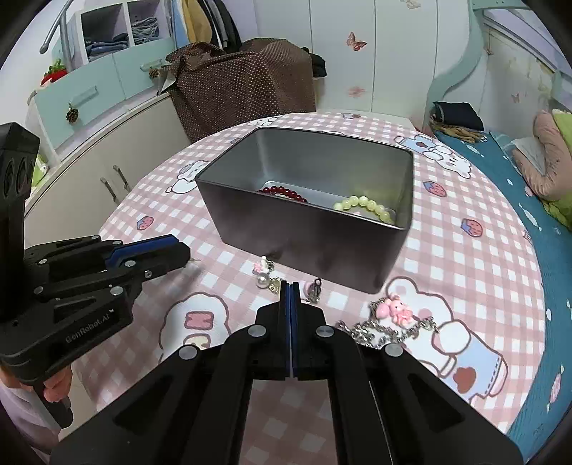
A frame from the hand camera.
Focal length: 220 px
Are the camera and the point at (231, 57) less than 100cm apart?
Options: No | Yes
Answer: Yes
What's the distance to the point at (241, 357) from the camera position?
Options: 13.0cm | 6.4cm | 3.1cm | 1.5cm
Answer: 6.4cm
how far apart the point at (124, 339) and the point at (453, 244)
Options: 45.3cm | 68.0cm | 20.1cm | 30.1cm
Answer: 30.1cm
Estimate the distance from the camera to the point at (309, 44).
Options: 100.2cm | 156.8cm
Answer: 100.2cm
